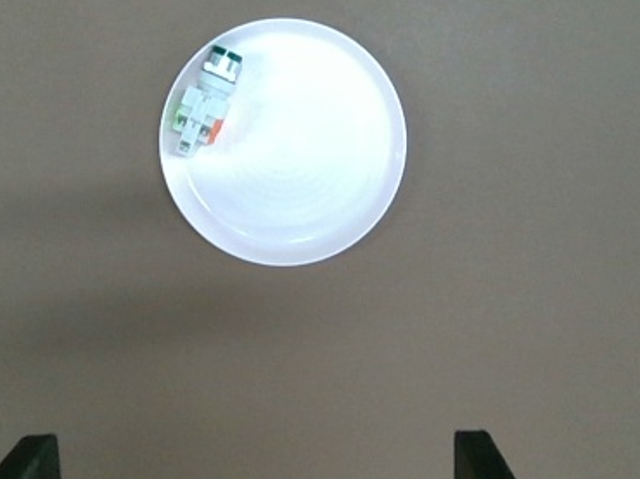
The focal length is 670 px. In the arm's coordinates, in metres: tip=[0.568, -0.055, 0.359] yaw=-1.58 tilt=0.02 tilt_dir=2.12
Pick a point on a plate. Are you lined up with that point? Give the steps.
Plate: pixel (300, 173)
Where the gripper would land: (290, 220)
Error right in the picture ≈ 0.008 m
Error up in the picture ≈ 0.036 m
Picture right, in the arm's axes = (cos(yaw), sin(yaw)) = (cos(-1.58), sin(-1.58)) = (-0.009, -1.000)
Picture up, in the arm's axes = (-sin(yaw), cos(yaw)) = (1.000, -0.009)
Move = error right × picture right + error up × picture up = 0.008 × (-0.009, -1.000) + 0.036 × (1.000, -0.009) = (0.036, -0.008) m
Goal = tip + move = (0.568, -0.055) + (0.036, -0.008) = (0.604, -0.063) m
Length of the move = √(0.036² + (-0.008)²) = 0.037 m
Lined up (within 0.02 m)? 0.037 ≥ 0.02, so no
